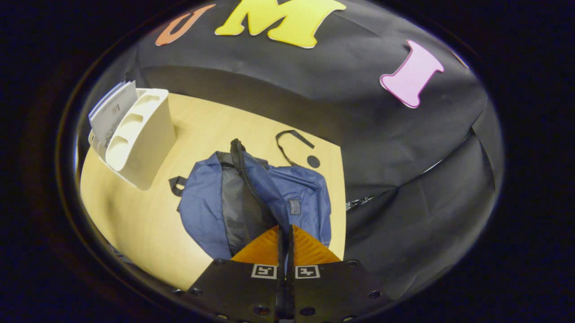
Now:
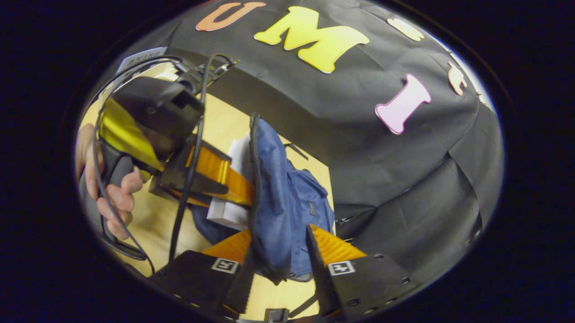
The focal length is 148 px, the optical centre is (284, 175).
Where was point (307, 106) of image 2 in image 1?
[298, 89]
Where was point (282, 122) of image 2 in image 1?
[277, 109]
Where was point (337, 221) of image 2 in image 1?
[358, 200]
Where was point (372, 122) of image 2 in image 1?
[380, 95]
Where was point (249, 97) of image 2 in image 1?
[234, 92]
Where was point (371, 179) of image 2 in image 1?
[389, 157]
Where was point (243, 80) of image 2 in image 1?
[221, 77]
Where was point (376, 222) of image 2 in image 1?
[398, 202]
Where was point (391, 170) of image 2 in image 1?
[410, 148]
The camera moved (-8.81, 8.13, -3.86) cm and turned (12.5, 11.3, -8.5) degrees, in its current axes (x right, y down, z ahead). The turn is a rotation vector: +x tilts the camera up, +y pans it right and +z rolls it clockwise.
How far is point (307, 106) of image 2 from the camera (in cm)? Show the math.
In image 1: (298, 89)
Lens distortion: too large to triangulate
Estimated depth ≈ 50.7 cm
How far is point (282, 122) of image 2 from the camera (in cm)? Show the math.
In image 1: (277, 109)
Lens distortion: too large to triangulate
Estimated depth ≈ 59.1 cm
